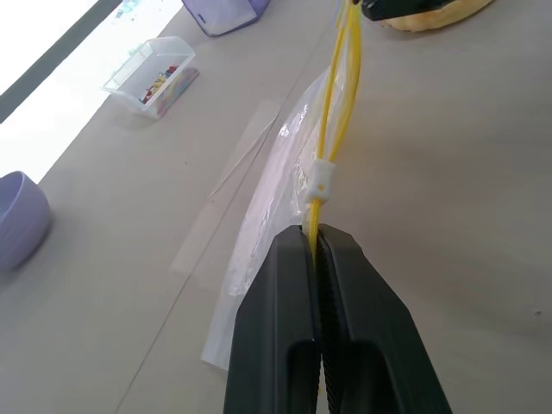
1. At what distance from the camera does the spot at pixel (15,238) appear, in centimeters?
Roughly 36.0 cm.
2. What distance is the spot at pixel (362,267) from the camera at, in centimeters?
Roughly 7.2 cm.
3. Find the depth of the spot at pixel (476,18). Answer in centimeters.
Roughly 24.6 cm.
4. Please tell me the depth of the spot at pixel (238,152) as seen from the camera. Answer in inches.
Roughly 12.1 in.
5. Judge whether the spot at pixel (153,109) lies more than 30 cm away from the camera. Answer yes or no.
Yes.
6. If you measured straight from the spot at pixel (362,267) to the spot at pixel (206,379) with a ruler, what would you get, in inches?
Roughly 6.3 in.
